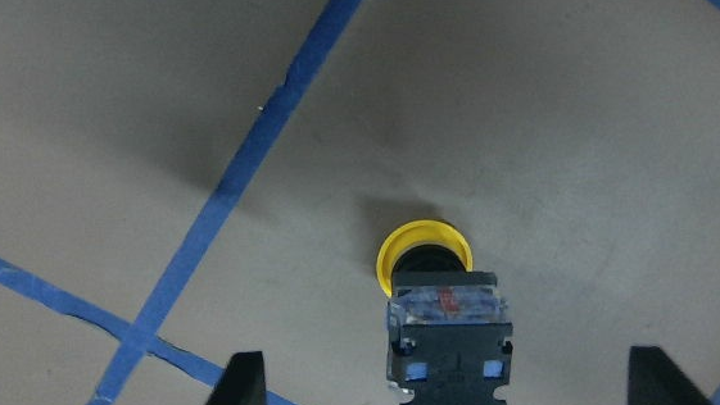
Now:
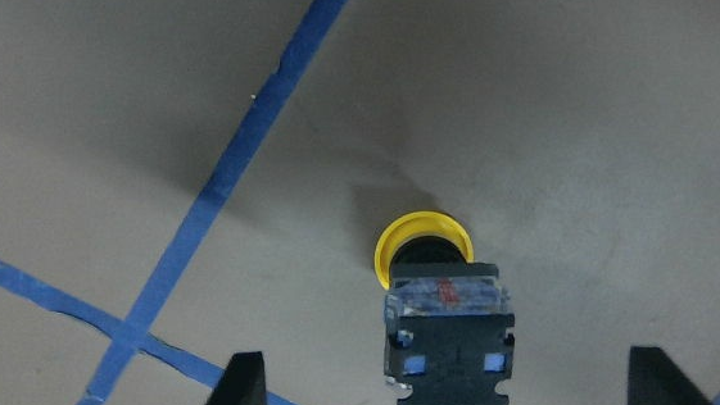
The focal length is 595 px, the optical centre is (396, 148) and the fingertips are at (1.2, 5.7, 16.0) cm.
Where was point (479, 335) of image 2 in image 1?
[478, 342]
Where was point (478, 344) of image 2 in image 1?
[477, 351]
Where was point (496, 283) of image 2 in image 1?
[495, 293]
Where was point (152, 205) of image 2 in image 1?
[161, 210]
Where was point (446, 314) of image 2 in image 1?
[447, 322]
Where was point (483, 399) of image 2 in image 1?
[482, 404]
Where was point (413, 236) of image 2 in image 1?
[415, 244]
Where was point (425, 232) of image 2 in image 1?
[426, 241]
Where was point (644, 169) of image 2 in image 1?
[639, 181]
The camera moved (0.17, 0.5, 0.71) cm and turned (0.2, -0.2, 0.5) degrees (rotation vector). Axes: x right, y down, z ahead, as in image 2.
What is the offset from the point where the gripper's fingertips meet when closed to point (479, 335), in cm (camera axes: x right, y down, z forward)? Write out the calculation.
In image 1: (478, 342)
Lens distortion: small
Corrected for the turn = (478, 342) rotated by (-0.2, 0.2, -0.5) degrees = (482, 344)
Disparity in y = 344 - 335 = 9 px, too small to triangulate
Estimated depth ≈ 16.6 cm
Right of the camera = (x - centre x) · depth / focal length = (479 - 396) · 16.6 / 595 = 2.3 cm
Down from the camera = (y - centre y) · depth / focal length = (335 - 148) · 16.6 / 595 = 5.2 cm
Offset = (right, down, depth) - fingertips = (2.3, 5.2, 16.6) - (1.2, 5.7, 16.0) = (1.1, -0.5, 0.6) cm
Would the fingertips close on that exact spot? maybe
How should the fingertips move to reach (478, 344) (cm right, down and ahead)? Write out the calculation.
In image 1: (477, 351)
Lens distortion: small
Corrected for the turn = (477, 351) rotated by (-0.2, 0.2, -0.5) degrees = (481, 353)
Disparity in y = 353 - 344 = 9 px, too small to triangulate
Estimated depth ≈ 16.6 cm
Right of the camera = (x - centre x) · depth / focal length = (478 - 396) · 16.6 / 595 = 2.3 cm
Down from the camera = (y - centre y) · depth / focal length = (344 - 148) · 16.6 / 595 = 5.5 cm
Offset = (right, down, depth) - fingertips = (2.3, 5.5, 16.6) - (1.2, 5.7, 16.0) = (1.1, -0.2, 0.6) cm
Would the fingertips close on that exact spot? maybe
